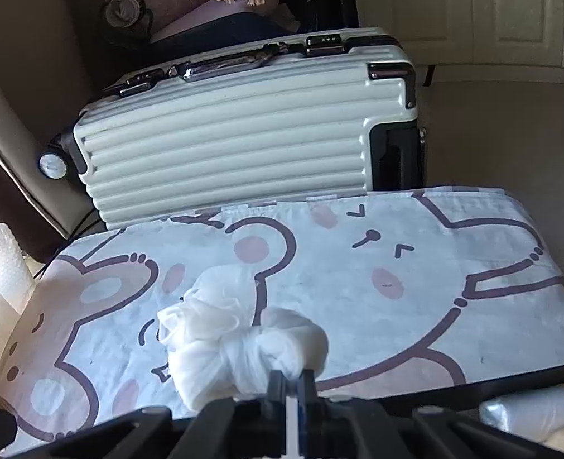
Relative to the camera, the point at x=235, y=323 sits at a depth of 15 cm.
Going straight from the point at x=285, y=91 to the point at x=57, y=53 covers 48 cm.
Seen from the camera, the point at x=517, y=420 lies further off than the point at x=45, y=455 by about 18 cm.
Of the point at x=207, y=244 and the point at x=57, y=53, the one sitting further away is the point at x=57, y=53.
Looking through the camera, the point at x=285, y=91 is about 48 cm away.
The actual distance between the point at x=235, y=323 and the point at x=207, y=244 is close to 39 cm.
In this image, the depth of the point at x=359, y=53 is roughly 50 cm.
